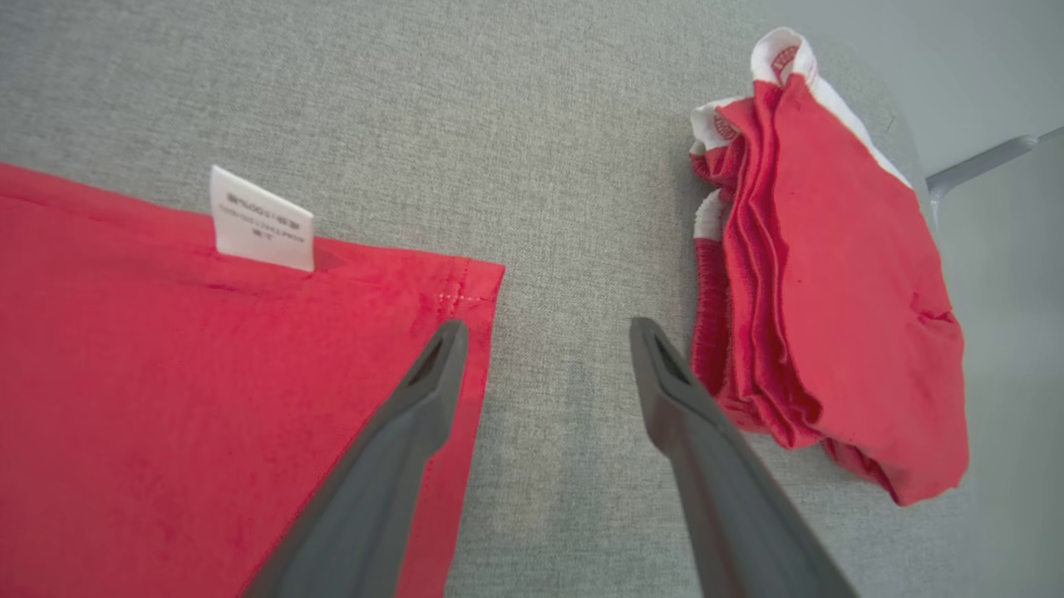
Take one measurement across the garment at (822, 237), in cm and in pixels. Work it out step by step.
Physical size ≈ 16.7 cm
Opposite edges: (814, 57), (832, 457)
Size in the image = √((832 - 814)² + (457 - 57)²) = 400 px
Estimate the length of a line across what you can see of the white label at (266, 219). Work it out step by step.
Physical size ≈ 2.5 cm
Opposite edges: (211, 207), (313, 229)
Size in the image = √((313 - 211)² + (229 - 207)²) = 104 px
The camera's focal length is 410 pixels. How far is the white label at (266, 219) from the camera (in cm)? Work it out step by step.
Depth = focal length × physical size / size in the image = 410 × 2.5 / 104 = 9.9 cm
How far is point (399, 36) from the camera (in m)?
0.165
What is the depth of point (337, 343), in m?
0.128
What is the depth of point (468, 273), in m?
0.143
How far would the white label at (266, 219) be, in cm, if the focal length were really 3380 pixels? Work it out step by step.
Depth = focal length × physical size / size in the image = 3380 × 2.5 / 104 = 81.2 cm
